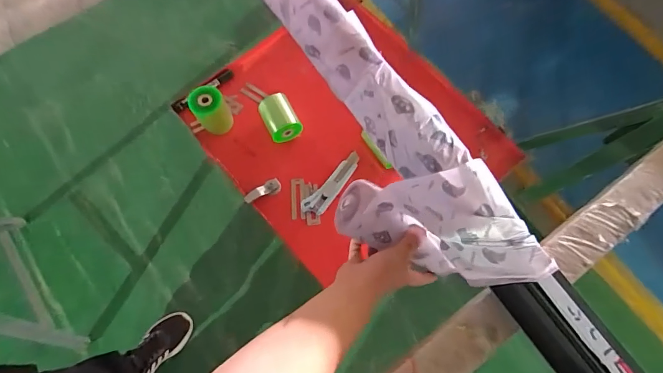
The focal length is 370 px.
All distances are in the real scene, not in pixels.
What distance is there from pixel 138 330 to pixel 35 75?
140.5 cm

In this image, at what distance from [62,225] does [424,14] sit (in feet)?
6.483

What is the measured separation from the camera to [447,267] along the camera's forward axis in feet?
1.773

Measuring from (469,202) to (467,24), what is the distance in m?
1.844

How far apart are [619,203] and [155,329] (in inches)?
49.68

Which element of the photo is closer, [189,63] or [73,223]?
[73,223]

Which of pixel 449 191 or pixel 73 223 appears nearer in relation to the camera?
pixel 449 191

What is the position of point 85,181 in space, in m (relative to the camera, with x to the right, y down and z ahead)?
(-0.954, -0.018, 1.450)

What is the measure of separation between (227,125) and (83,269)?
982mm

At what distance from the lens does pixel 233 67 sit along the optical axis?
2.720ft

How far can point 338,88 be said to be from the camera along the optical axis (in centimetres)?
48.6

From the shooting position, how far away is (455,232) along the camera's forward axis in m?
0.437

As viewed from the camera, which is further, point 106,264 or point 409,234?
point 106,264

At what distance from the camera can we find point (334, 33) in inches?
17.96

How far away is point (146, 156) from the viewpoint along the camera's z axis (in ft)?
4.821

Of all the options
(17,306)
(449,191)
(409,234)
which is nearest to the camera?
(449,191)

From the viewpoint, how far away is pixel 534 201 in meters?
1.261

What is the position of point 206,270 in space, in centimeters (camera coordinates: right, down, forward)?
(-45.2, 30.3, 135.5)

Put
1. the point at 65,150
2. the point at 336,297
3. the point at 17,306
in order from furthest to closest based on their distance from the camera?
the point at 65,150
the point at 17,306
the point at 336,297

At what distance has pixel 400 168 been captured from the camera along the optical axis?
457mm

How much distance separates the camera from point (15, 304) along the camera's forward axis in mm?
1293

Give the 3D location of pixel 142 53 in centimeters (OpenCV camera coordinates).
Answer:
(-95.7, -67.0, 189.6)

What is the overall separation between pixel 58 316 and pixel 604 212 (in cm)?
155.6
